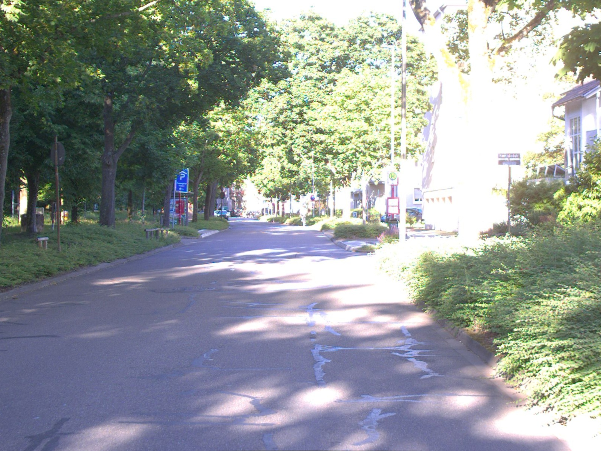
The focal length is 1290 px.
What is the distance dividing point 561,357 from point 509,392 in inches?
53.6

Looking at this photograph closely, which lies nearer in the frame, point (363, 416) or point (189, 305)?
point (363, 416)

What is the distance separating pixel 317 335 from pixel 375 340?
780 millimetres

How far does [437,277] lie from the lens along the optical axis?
20.5m

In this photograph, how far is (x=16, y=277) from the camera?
2390 centimetres

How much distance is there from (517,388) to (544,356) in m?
0.64

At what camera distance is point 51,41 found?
28073 millimetres

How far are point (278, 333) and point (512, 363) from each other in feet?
18.9

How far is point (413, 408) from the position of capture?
1008 cm

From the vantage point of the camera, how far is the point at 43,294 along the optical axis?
77.3ft

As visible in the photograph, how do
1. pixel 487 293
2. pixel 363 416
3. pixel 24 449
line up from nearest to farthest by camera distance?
pixel 24 449 → pixel 363 416 → pixel 487 293

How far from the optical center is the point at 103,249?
36.4 metres

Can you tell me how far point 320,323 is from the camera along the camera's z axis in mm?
17354

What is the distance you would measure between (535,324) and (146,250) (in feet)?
104

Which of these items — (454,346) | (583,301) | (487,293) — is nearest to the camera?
(583,301)

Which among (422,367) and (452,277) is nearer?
(422,367)

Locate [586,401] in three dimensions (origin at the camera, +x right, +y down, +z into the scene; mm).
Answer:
(1991, 1220, 8953)

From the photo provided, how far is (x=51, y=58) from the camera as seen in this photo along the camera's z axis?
30.2 meters

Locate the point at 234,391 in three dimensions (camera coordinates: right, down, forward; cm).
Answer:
(-56, 140, 1092)

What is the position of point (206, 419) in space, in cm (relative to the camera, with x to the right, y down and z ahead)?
(-68, 141, 938)

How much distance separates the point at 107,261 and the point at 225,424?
25.7 meters

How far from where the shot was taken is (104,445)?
27.2 ft

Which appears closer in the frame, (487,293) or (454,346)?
(487,293)
